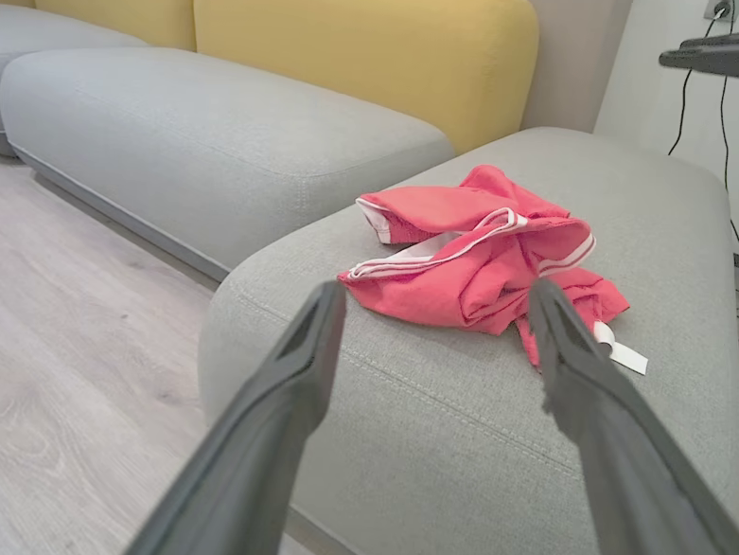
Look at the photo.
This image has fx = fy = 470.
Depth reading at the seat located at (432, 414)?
39.5cm
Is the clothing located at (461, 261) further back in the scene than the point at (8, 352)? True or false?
false
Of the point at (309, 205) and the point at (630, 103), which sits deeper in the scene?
the point at (630, 103)
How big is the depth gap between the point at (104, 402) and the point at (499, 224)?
40.8cm
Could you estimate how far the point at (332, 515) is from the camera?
50.5cm
